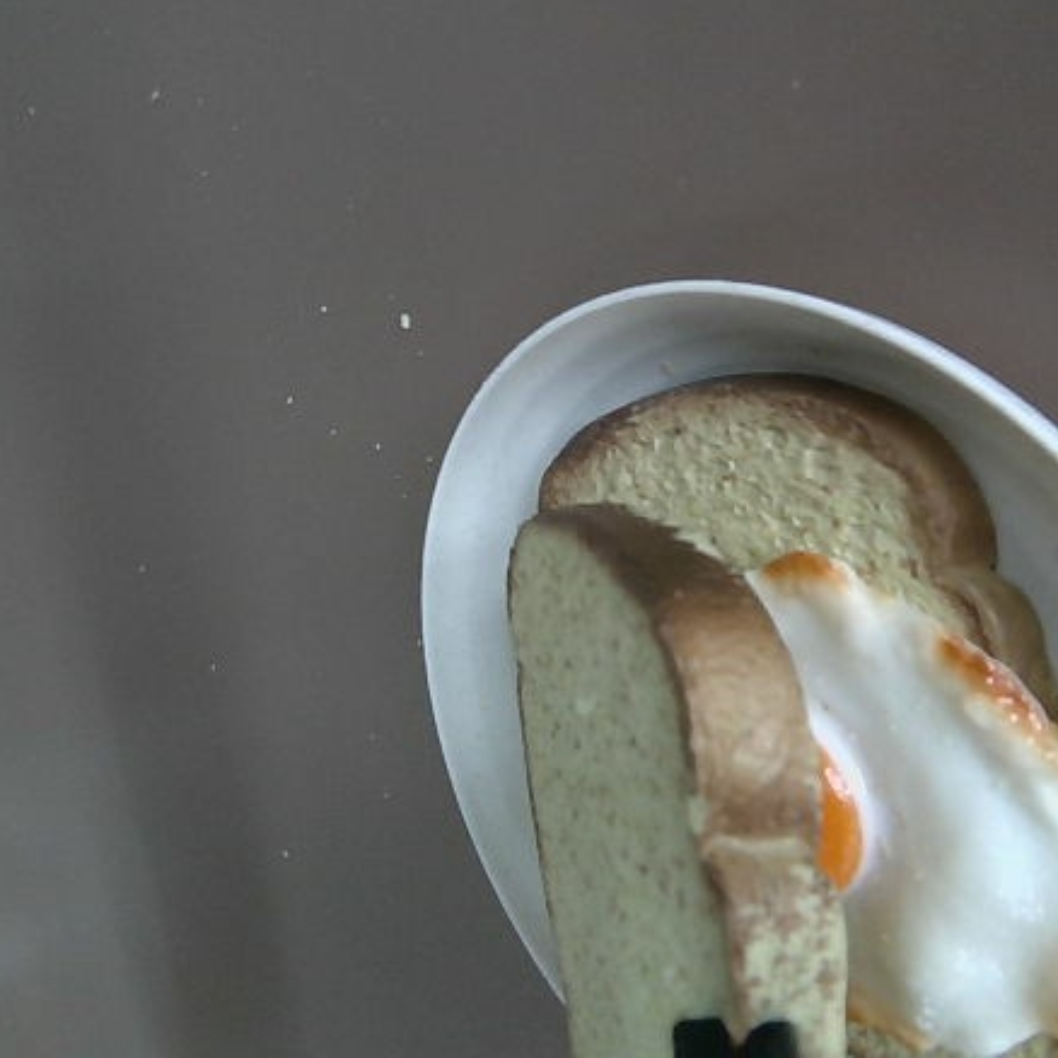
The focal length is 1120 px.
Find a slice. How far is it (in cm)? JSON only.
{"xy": [670, 745], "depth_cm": 11.5}
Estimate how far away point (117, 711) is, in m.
0.547
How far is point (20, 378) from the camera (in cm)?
52.6
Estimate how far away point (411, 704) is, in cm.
35.2
